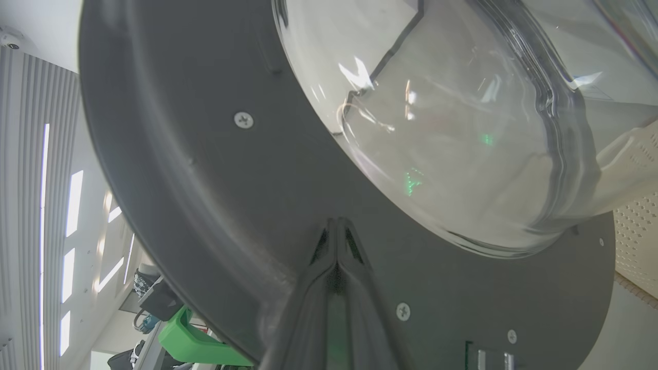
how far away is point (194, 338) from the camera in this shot roughly 203 mm
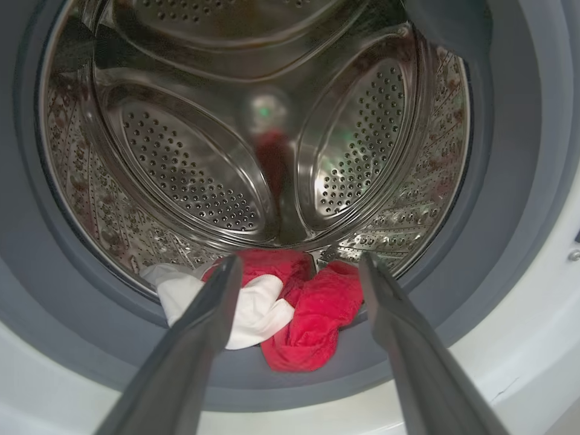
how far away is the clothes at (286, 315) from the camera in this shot roughly 251 mm
